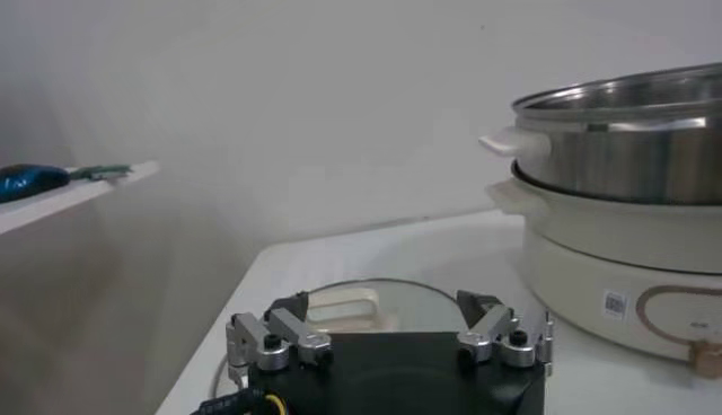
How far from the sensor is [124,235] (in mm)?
757

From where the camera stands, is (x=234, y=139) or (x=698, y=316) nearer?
(x=698, y=316)

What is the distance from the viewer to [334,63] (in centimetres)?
64.4

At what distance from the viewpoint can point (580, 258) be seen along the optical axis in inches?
13.23

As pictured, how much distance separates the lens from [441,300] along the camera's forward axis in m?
0.455

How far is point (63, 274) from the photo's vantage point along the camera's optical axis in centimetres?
78.9

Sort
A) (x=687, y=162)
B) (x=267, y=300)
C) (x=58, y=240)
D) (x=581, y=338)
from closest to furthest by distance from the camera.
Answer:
(x=687, y=162) < (x=581, y=338) < (x=267, y=300) < (x=58, y=240)

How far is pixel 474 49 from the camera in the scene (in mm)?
630

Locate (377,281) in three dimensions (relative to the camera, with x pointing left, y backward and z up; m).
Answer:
(-0.018, -0.525, -0.099)

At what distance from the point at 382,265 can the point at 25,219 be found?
443mm

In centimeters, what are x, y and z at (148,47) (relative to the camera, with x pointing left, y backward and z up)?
(38.1, -64.6, 28.7)

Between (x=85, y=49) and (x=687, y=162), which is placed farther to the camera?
(x=85, y=49)

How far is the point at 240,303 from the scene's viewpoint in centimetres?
53.7

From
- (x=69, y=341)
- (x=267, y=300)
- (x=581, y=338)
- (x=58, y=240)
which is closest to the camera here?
(x=581, y=338)

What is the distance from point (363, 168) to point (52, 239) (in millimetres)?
669

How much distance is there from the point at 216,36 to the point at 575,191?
61.3 centimetres

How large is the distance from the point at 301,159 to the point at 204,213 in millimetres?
229

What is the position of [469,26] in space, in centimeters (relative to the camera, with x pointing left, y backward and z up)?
(-17.7, -61.8, 30.9)

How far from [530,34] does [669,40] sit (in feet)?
0.757

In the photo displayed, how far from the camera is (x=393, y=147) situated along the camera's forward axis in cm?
68.7

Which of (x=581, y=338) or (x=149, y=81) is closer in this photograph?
(x=581, y=338)

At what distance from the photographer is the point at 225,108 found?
2.212ft

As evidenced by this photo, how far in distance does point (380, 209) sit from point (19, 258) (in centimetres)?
77.4
